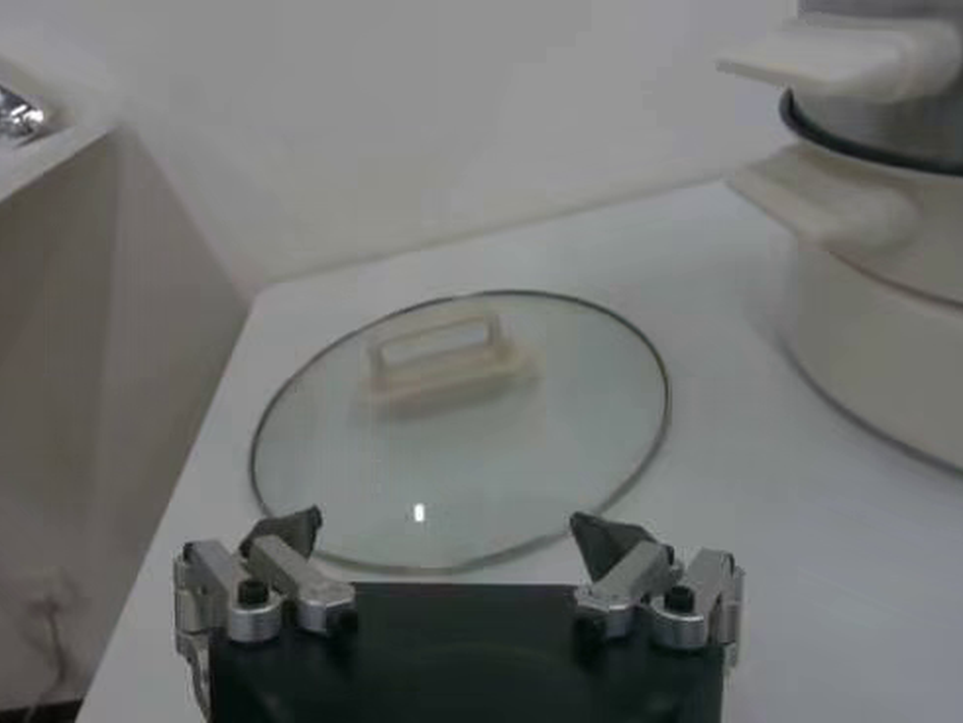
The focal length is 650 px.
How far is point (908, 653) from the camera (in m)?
0.252
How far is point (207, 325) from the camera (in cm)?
71.5
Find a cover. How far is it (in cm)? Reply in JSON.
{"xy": [460, 425], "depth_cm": 42.7}
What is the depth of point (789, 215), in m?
0.290
